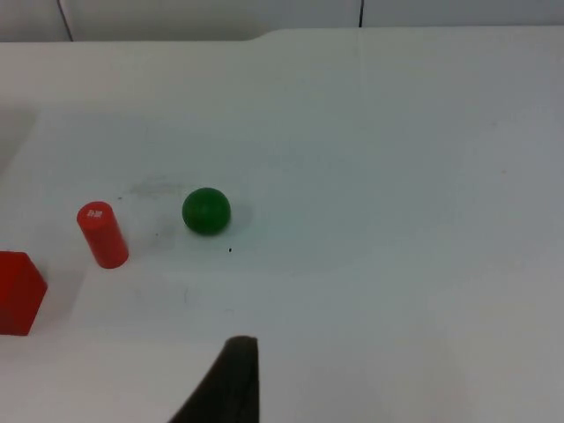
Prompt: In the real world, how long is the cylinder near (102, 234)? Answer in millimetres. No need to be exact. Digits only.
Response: 63

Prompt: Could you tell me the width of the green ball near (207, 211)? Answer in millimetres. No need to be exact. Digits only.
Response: 44

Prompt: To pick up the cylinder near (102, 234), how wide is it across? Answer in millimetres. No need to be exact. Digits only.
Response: 28

